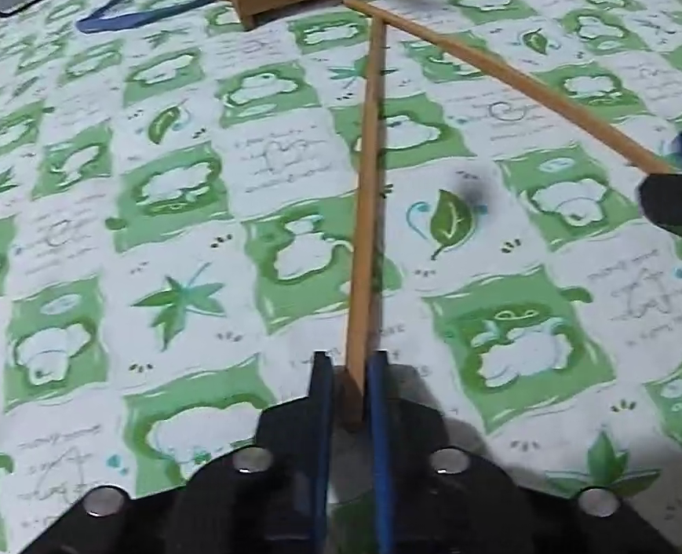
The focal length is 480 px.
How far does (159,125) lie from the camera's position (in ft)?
0.65

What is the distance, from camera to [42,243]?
0.547 feet

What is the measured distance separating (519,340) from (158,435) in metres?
0.10

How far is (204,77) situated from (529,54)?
16.1cm

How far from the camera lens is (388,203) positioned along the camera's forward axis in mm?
162

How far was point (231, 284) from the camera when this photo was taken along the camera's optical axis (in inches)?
5.88

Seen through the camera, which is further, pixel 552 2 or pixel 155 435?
pixel 552 2

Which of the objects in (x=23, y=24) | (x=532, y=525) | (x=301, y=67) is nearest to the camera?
(x=532, y=525)

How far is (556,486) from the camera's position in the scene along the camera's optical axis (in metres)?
0.10

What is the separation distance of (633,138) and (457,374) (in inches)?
5.12

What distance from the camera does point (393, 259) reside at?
149 millimetres

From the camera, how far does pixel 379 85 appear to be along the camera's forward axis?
0.20 metres

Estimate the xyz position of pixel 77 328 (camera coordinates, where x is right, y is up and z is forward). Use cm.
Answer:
(-8.8, -1.8, 14.4)

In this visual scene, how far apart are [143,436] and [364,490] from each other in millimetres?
62

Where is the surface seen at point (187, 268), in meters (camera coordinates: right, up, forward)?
(-0.051, 0.002, 0.154)

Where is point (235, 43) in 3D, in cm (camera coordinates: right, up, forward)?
(-5.8, 12.5, 23.5)

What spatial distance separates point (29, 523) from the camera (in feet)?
0.35

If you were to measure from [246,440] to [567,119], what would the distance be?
0.563ft

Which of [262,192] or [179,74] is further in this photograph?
[179,74]

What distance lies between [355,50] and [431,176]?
9.5 centimetres

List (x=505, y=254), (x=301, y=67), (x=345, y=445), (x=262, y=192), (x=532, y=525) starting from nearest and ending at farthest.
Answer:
(x=532, y=525) → (x=345, y=445) → (x=505, y=254) → (x=262, y=192) → (x=301, y=67)

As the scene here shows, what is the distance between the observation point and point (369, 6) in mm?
238

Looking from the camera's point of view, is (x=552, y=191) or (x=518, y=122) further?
(x=518, y=122)
